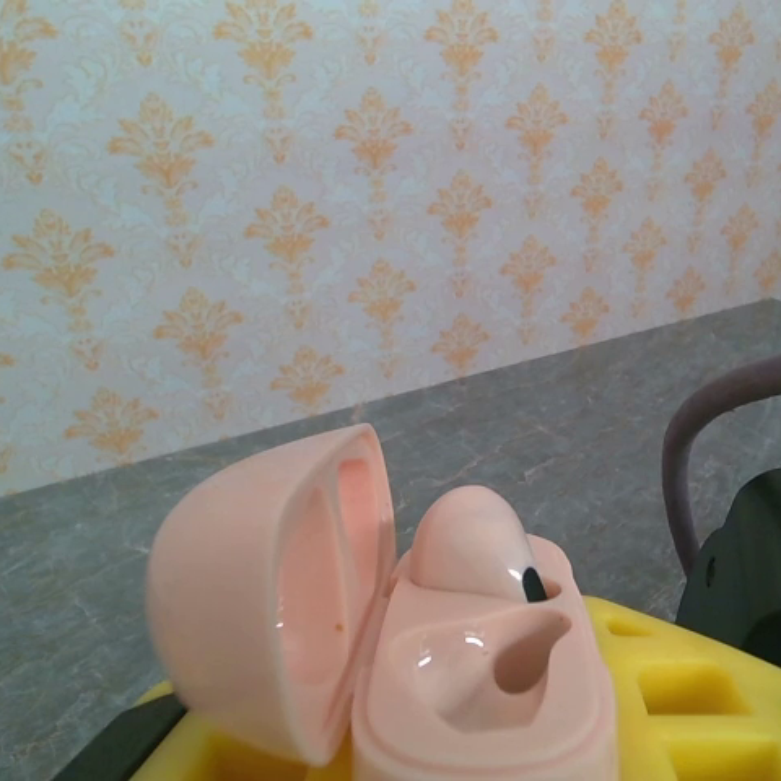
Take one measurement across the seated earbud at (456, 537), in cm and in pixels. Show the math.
True size ≈ 1.5 cm
Edge pixels: (417, 532), (529, 547)
Apparent size = √((529 - 417)² + (547 - 532)²) = 113 px
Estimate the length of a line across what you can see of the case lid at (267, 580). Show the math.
True size ≈ 3.2 cm
Edge pixels: (220, 727), (315, 436)
Apparent size = √((315 - 220)² + (727 - 436)²) = 306 px
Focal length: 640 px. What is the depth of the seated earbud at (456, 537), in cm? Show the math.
Distance from the camera = focal length × true size / apparent size = 640 × 1.5 / 113 = 8.5 cm
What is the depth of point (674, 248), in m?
0.676
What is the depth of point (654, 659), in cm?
6.9
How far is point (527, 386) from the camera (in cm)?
59.0
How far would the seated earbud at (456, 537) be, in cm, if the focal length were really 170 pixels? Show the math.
Distance from the camera = focal length × true size / apparent size = 170 × 1.5 / 113 = 2.3 cm
